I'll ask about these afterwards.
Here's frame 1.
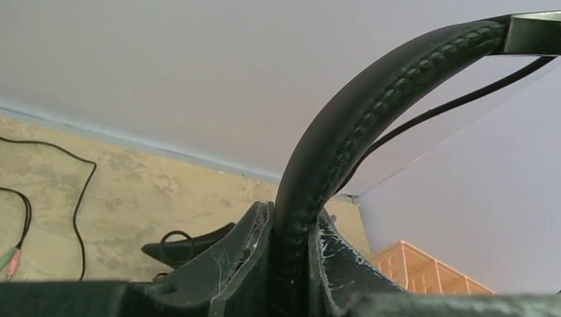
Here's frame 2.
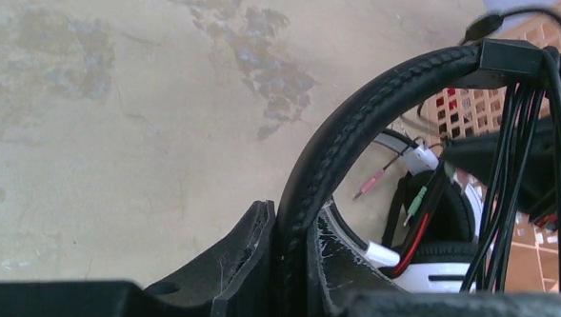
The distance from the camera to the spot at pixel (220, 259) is 0.091 metres.
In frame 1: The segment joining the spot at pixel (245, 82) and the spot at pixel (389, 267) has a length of 0.376 metres.
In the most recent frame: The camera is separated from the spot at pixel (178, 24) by 0.426 metres.
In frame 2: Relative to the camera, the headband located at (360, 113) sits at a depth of 0.116 metres.
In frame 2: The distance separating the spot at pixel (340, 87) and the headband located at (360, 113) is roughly 0.412 metres.
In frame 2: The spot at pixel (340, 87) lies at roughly 0.517 metres from the camera.
